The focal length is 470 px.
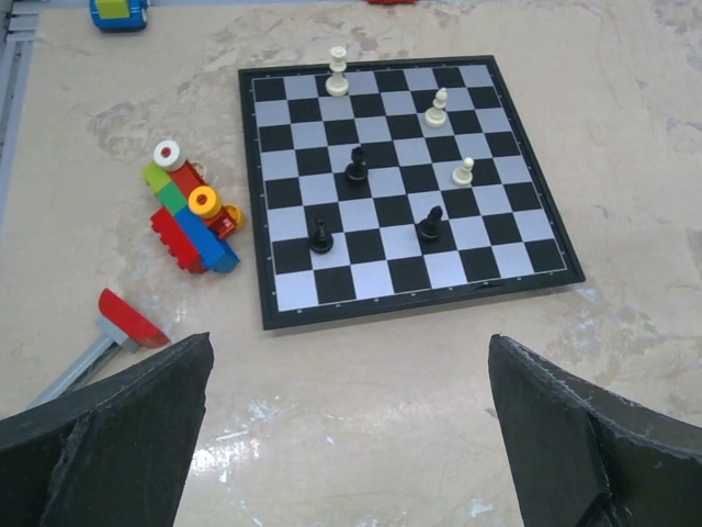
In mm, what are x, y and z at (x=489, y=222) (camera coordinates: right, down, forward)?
(144, -42, 479)

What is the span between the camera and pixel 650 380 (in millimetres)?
437

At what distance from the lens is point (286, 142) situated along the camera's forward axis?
20.06 inches

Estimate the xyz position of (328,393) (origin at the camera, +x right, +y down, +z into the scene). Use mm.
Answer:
(-19, 115, 418)

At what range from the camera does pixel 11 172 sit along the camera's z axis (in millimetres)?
500

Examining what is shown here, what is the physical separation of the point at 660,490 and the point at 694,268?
0.55 meters

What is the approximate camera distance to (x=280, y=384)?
41.9 centimetres

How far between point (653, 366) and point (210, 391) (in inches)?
16.54

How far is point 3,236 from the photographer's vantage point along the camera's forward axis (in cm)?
46.8

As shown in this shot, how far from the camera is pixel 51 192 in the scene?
49.2 cm

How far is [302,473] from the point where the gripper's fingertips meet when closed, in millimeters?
285

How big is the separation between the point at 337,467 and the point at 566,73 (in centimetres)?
56.6

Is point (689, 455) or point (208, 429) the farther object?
point (208, 429)

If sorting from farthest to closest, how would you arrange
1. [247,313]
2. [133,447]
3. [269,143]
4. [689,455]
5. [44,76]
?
[44,76], [269,143], [247,313], [133,447], [689,455]

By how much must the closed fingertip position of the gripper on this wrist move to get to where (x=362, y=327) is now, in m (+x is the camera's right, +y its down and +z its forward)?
(0.011, 0.035, 0.297)

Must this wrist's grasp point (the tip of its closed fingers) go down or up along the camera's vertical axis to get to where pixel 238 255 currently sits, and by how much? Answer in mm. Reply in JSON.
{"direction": "up", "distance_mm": 34}

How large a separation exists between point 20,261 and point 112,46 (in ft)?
0.95

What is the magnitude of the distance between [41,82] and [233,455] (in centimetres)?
47.3

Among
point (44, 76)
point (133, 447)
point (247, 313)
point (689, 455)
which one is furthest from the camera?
point (44, 76)

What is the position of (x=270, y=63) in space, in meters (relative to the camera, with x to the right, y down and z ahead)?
(-0.099, -0.247, 0.588)

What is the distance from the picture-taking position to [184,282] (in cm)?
45.6

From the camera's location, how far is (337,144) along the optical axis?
20.17 inches

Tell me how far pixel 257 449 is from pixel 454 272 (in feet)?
0.78

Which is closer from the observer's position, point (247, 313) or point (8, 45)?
point (247, 313)

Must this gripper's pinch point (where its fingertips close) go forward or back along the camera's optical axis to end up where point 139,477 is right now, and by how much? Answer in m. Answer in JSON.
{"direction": "back", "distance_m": 0.046}

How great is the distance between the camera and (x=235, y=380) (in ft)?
1.37
